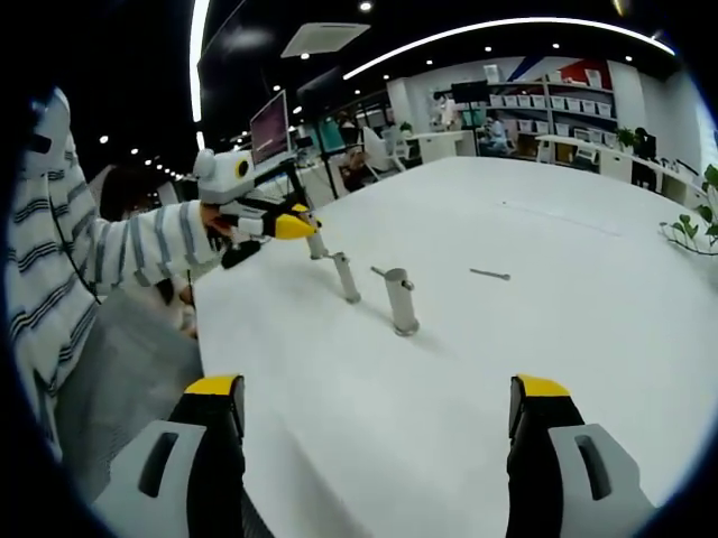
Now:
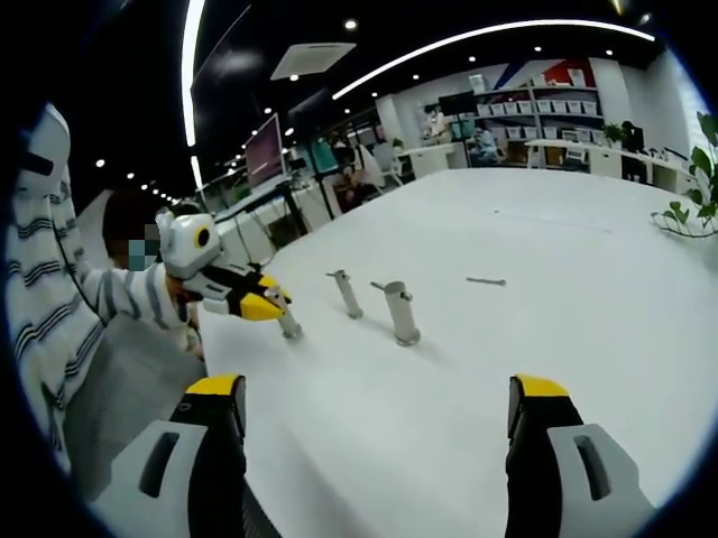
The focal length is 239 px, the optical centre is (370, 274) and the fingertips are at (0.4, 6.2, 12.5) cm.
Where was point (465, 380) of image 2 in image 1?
[463, 375]
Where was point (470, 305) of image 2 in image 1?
[473, 297]
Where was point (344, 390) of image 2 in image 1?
[338, 379]
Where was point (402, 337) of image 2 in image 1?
[400, 327]
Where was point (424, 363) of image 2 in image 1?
[423, 354]
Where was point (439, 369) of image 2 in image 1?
[438, 361]
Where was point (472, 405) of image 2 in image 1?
[470, 400]
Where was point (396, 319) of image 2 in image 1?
[395, 308]
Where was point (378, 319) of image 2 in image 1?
[376, 306]
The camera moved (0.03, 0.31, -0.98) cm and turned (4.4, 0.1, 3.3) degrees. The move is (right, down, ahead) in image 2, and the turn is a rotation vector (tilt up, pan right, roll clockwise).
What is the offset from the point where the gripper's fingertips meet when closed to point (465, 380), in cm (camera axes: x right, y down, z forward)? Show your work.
In image 1: (463, 375)
Lens distortion: too large to triangulate
Depth ≈ 17.4 cm
Right of the camera ≈ 7.9 cm
Down from the camera ≈ 8.8 cm
From the fingertips = (right, down, depth) − fingertips = (7.9, 8.8, 17.4) − (0.4, 6.2, 12.5) = (7.5, 2.6, 4.9) cm
If I closed now, would that point be between the fingertips? no
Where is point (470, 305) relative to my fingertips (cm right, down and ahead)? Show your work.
In image 1: (473, 297)
Lens distortion: small
With the camera's turn undone = (473, 297) rotated by (-4.4, -0.1, -3.3) degrees = (475, 310)
Shift in x = 475 − 470 = 5 px, too small to triangulate
Depth ≈ 24.8 cm
Right of the camera ≈ 11.2 cm
Down from the camera ≈ 3.4 cm
From the fingertips = (right, down, depth) − fingertips = (11.2, 3.4, 24.8) − (0.4, 6.2, 12.5) = (10.8, -2.8, 12.3) cm
If I closed now, would that point be between the fingertips? no
